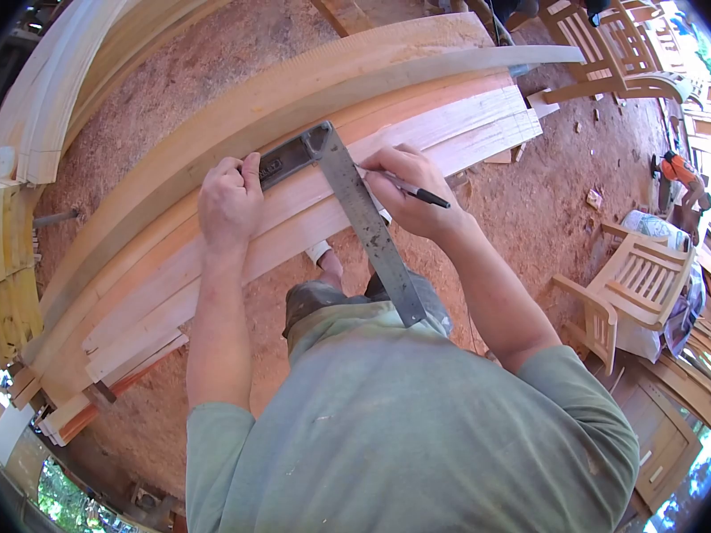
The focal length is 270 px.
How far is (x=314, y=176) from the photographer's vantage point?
0.36m

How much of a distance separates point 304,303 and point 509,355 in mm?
459

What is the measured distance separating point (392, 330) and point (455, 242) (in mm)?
190

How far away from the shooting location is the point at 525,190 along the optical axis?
130.8 cm

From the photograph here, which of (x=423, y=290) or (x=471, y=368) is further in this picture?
(x=423, y=290)

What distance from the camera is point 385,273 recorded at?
413 mm

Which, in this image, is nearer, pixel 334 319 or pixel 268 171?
pixel 268 171

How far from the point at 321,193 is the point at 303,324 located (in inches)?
11.38

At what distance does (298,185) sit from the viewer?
0.36 metres

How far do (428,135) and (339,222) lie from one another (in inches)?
7.28

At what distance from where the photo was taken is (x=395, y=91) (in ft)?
1.21

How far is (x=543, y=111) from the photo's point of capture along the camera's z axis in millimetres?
1103

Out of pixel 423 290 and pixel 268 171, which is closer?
pixel 268 171

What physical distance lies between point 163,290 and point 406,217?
400 mm

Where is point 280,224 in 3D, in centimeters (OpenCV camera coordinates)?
(-10.6, -5.9, 37.3)

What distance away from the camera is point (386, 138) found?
0.35 meters

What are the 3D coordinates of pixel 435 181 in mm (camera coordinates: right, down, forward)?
(88, -94, 284)

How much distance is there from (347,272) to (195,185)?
1018mm

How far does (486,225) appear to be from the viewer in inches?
53.55

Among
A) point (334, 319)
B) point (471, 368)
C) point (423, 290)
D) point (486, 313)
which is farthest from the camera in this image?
point (423, 290)

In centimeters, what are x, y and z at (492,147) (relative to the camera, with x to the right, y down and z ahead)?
(22.2, -19.5, 37.4)

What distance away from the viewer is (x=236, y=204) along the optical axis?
30.3 cm

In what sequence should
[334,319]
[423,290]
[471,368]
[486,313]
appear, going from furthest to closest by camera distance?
[423,290] > [334,319] > [486,313] > [471,368]
